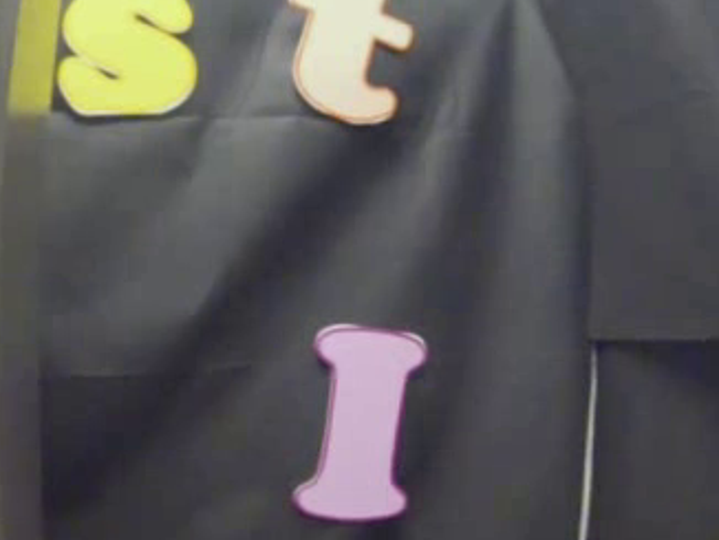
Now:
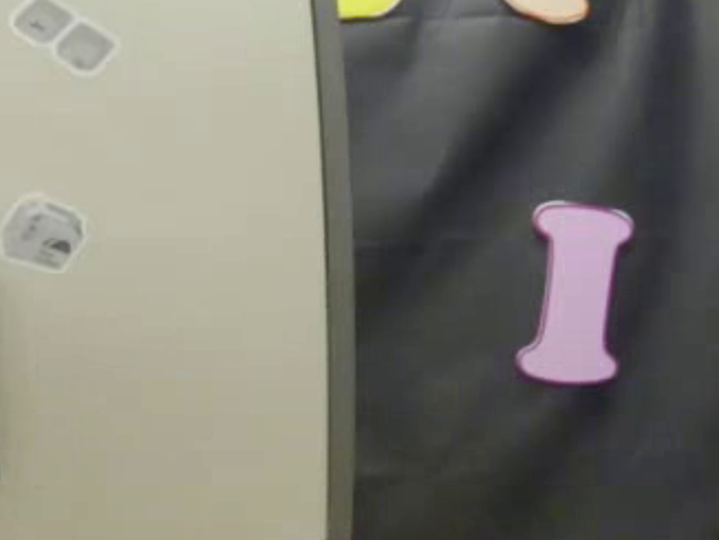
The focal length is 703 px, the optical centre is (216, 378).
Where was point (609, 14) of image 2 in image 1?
[420, 114]
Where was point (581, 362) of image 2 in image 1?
[365, 497]
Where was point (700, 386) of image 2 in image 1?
[499, 518]
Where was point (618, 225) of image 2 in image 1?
[411, 350]
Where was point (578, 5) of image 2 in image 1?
[386, 104]
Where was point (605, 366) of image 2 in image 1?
[393, 501]
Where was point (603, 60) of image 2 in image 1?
[407, 166]
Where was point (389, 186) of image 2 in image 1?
[152, 307]
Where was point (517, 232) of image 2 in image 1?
[297, 358]
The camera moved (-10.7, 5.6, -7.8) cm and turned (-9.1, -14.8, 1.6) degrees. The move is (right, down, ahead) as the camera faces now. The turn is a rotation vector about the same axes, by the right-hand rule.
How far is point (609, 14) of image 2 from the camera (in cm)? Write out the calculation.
Same point in image 1: (420, 114)
Lens distortion: too large to triangulate
Depth ≈ 82.9 cm
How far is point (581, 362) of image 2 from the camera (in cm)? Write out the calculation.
Same point in image 1: (365, 497)
Lens distortion: too large to triangulate
Depth ≈ 93.4 cm
